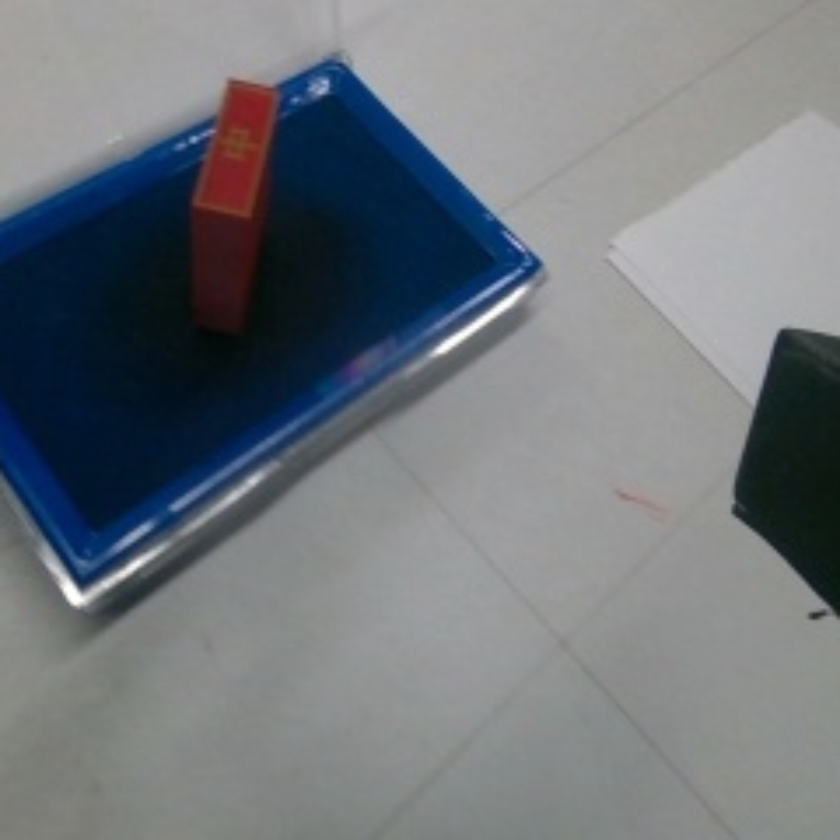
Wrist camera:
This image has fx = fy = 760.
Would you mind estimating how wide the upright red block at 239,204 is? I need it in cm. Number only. 1.3
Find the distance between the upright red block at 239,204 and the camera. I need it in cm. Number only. 13.7
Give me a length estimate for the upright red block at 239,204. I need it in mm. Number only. 50
